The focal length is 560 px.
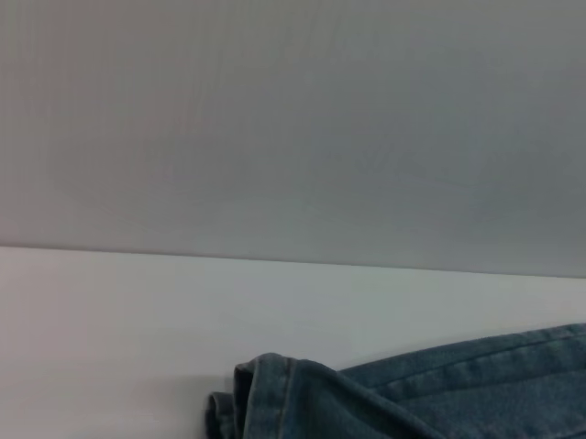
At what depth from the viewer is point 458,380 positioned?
311 mm

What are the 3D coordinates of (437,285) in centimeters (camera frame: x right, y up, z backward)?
(10.2, -4.7, -39.5)

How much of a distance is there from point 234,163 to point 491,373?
0.620 ft

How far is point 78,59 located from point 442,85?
18.1 centimetres

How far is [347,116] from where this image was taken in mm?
300

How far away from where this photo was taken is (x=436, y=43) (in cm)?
27.8

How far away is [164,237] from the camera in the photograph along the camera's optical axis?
13.46 inches

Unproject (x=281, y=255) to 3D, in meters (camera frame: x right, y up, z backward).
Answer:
(-0.008, -0.024, -0.370)

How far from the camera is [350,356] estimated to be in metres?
0.323

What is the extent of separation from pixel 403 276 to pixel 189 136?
18.6 cm

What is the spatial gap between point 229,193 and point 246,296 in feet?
0.210

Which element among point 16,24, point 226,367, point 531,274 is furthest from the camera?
point 531,274

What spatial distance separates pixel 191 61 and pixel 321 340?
17.1 centimetres

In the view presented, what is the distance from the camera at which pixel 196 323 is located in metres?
0.313

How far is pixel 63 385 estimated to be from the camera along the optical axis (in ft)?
0.866

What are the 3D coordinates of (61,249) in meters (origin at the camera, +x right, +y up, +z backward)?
(-0.138, -0.018, -0.336)

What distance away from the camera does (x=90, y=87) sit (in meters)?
0.266

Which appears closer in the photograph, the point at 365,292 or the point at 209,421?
the point at 209,421

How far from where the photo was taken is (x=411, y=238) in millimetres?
380

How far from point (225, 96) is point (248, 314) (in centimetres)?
12.8

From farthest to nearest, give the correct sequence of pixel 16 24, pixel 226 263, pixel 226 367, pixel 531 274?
pixel 531 274 > pixel 226 263 > pixel 226 367 > pixel 16 24

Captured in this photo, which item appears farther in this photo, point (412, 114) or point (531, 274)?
point (531, 274)

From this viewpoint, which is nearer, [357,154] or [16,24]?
[16,24]
